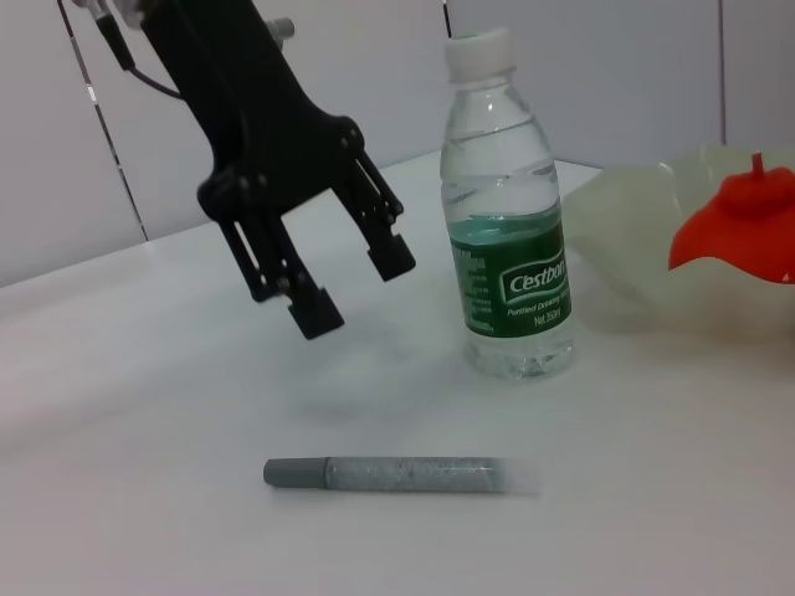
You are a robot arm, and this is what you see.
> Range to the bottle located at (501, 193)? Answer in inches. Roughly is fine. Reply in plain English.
From the lens, the bottle located at (501, 193) is about 15 inches away.
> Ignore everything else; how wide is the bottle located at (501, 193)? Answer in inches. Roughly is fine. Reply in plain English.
The bottle located at (501, 193) is approximately 2 inches in width.
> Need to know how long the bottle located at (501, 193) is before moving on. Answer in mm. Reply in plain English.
Measured end to end, the bottle located at (501, 193) is approximately 180 millimetres.
